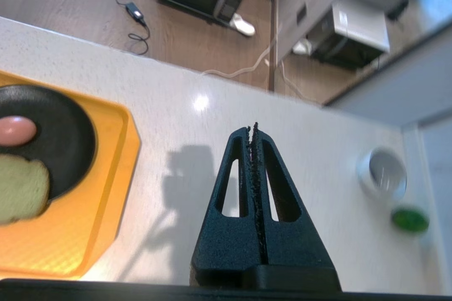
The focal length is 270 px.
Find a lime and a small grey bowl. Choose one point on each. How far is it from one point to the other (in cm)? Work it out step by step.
Lime: at (409, 220), depth ≈ 60.4 cm
Small grey bowl: at (383, 172), depth ≈ 64.4 cm
Offset across the image ≈ 11.3 cm
Depth offset = 64.4 - 60.4 = 4.0 cm
Straight-line distance = sqrt(offset across the image^2 + depth offset^2) = sqrt(11.3^2 + 4.0^2) = 12.0 cm
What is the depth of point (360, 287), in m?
0.550
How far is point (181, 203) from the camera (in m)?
0.489
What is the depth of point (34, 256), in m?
0.397
